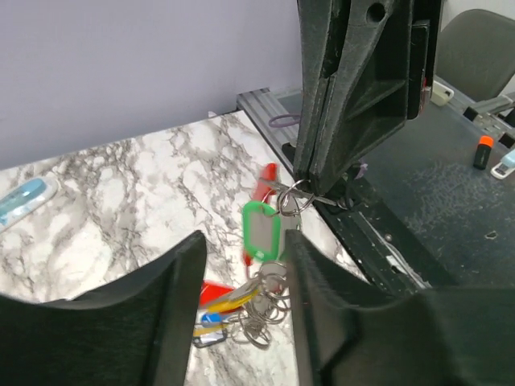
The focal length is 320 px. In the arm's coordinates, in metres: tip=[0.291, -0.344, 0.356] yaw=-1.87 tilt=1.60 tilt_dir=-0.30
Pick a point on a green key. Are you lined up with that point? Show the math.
Green key: pixel (261, 223)
Where the gripper would land if lowered vertically: (245, 384)
Offset right in the picture: about 0.009 m
Offset up in the picture: about 0.012 m
Picture right, in the arm's axes = (cos(yaw), sin(yaw)) = (cos(-1.87), sin(-1.87)) = (-0.295, -0.956)
Picture up, in the arm's axes = (-sin(yaw), cos(yaw)) = (0.956, -0.295)
Move = offset right * picture right + offset up * picture up = 0.009 * (-0.295, -0.956) + 0.012 * (0.956, -0.295) = (0.009, -0.012) m
Goal = tip + move = (0.291, -0.344) + (0.009, -0.012) = (0.300, -0.356) m
Distance to move = sqrt(0.009^2 + (-0.012)^2) = 0.015 m
Lined up (within 0.02 m)? 0.015 < 0.02, so yes
